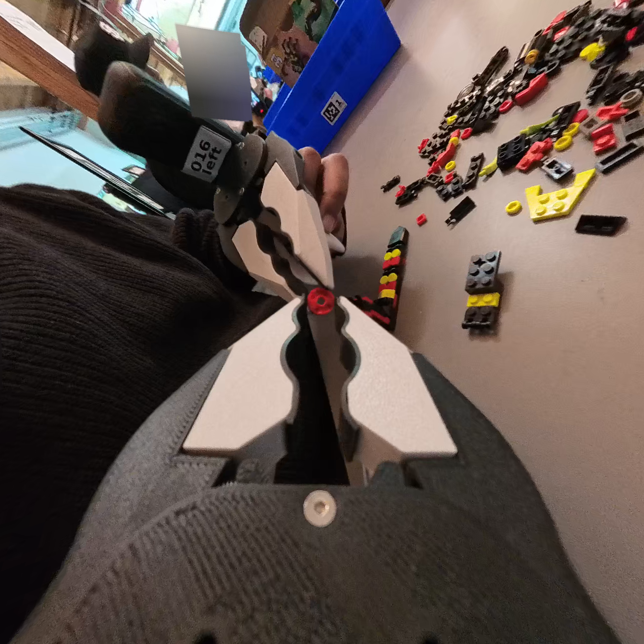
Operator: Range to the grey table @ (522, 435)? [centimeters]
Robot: Around 12.6 centimeters
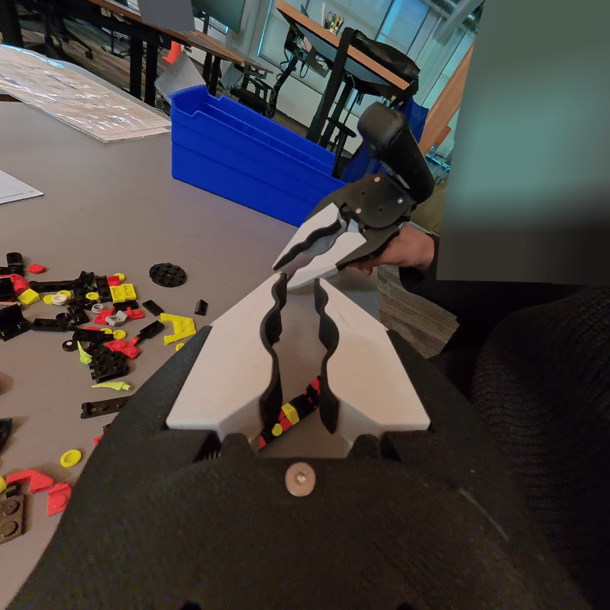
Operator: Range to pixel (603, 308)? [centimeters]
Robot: Around 17.2 centimeters
